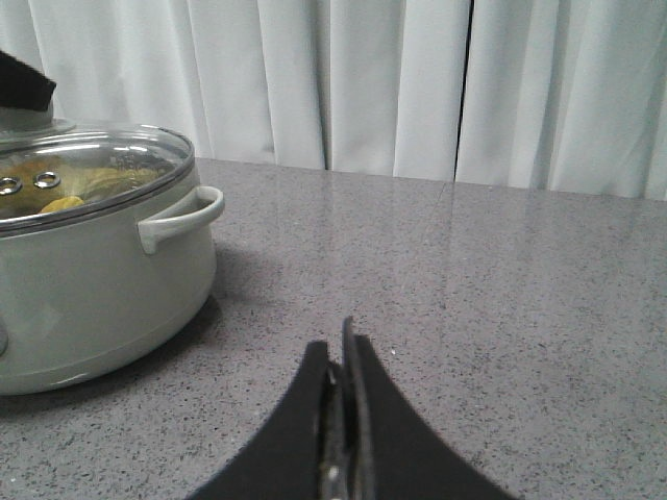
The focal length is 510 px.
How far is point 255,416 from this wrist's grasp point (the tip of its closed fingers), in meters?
0.26

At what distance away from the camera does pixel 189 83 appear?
2.671 ft

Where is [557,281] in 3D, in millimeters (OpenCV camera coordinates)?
(219, 42, 500)

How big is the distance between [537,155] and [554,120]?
5.0cm

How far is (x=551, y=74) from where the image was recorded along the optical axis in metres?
0.66

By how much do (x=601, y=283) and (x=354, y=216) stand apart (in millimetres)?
285

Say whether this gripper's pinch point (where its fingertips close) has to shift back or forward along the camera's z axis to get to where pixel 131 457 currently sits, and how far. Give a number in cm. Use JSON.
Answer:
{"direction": "forward", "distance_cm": 20.6}

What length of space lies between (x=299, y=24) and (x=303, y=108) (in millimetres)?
116

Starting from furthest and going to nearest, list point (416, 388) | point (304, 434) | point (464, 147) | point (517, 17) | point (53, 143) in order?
1. point (464, 147)
2. point (517, 17)
3. point (53, 143)
4. point (416, 388)
5. point (304, 434)

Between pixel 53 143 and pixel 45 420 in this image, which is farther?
pixel 53 143

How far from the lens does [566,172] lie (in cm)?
69.7

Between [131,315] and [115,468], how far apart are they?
0.323 ft

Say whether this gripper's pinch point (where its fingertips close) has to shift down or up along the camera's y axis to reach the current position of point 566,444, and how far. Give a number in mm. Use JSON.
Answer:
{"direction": "down", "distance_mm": 98}

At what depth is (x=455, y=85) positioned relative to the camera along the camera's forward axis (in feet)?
2.27

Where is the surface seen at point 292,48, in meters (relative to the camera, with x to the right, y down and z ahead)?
(-0.054, -0.270, 0.734)

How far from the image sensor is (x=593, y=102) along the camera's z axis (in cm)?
64.6

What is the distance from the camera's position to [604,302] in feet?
1.53

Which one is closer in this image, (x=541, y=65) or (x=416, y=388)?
(x=416, y=388)

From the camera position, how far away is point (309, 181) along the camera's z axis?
0.76 meters

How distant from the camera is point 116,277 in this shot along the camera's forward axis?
34.5 centimetres

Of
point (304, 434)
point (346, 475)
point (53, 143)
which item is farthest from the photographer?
point (53, 143)

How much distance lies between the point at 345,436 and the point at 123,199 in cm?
28.0

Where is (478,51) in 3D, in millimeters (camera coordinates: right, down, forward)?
(190, -239, 662)

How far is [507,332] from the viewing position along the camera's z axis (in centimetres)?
42.8

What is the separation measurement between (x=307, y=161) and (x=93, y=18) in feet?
1.35

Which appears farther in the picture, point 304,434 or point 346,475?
point 346,475

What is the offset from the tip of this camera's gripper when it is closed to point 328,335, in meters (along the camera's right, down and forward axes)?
(-0.004, 0.050, 0.311)
